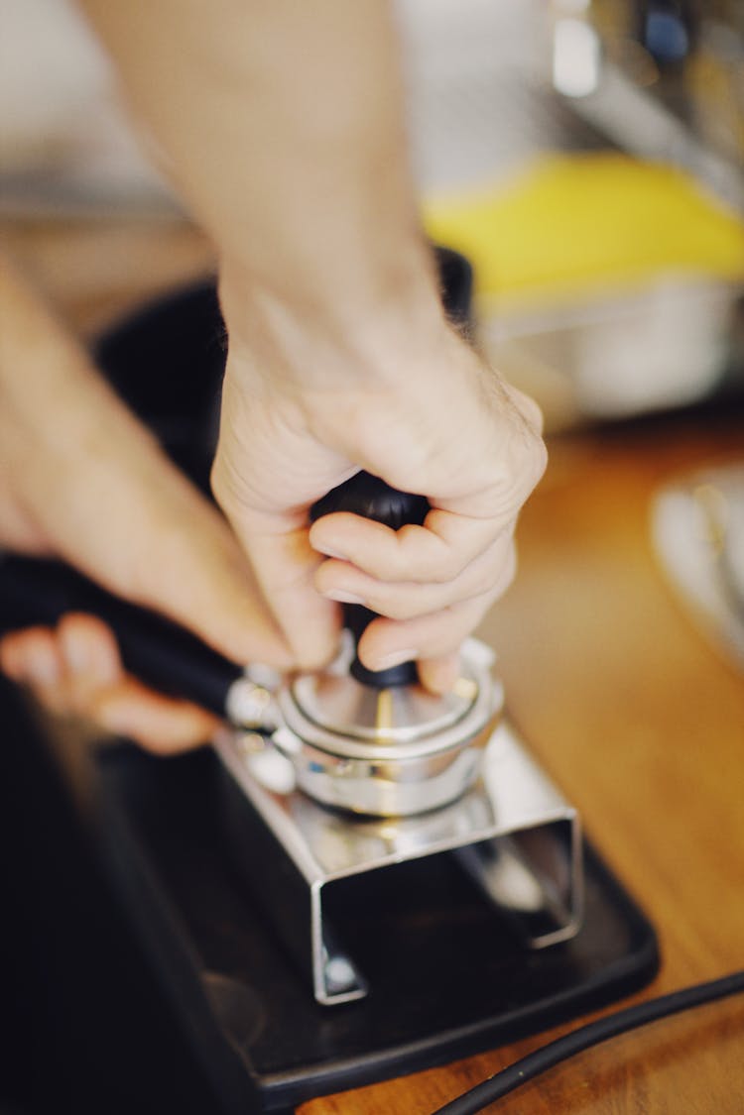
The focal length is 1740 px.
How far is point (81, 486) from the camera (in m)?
0.783
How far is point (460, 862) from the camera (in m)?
0.655
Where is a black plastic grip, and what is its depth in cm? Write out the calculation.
Location: (393, 516)
Edge pixels: (368, 474), (379, 688)
Span in the image = sqrt((379 - 368)^2 + (688 - 474)^2) = 214 px
Physical span ≈ 6.6 cm
Depth = focal length * physical span / span in the image = 1740 * 6.6 / 214 = 53.7 cm
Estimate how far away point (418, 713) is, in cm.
59.7
